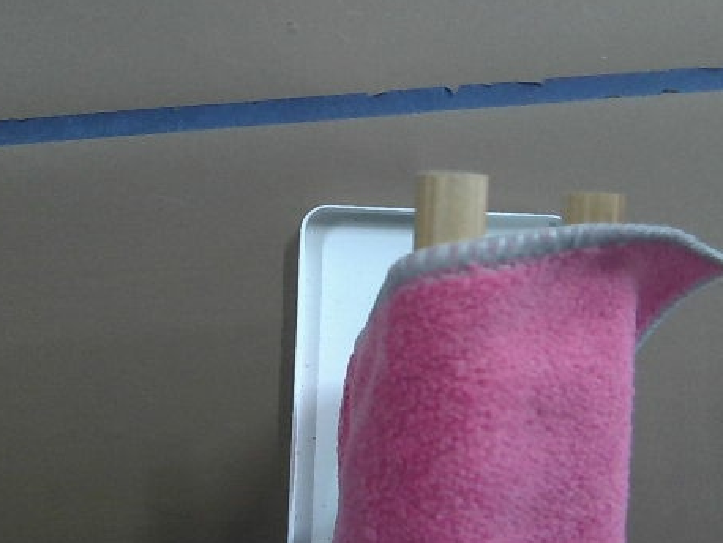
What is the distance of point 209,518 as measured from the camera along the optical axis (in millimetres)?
286

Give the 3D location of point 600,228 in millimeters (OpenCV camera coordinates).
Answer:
(51, -9, 158)

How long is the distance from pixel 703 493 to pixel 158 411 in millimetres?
219

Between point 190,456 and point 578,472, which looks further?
point 190,456

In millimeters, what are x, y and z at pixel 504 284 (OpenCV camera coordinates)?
(30, 3, 152)

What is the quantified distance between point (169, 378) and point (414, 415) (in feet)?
0.524

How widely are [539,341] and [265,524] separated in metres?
0.173

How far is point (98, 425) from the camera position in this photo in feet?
0.932

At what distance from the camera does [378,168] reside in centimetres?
29.0

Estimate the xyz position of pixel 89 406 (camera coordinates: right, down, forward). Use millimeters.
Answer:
(-105, 52, 284)

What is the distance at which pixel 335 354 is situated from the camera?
0.287m

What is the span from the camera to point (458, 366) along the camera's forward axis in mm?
150

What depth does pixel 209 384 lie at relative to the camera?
28.6cm

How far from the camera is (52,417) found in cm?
28.3

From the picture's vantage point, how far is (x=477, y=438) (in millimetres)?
150

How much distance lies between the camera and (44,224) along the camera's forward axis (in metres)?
0.284

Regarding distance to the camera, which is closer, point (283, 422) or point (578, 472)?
point (578, 472)

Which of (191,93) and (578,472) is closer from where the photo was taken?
(578,472)

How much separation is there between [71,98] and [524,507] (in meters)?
0.228

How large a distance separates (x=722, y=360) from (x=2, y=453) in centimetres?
28.6

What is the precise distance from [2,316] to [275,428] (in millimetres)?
114
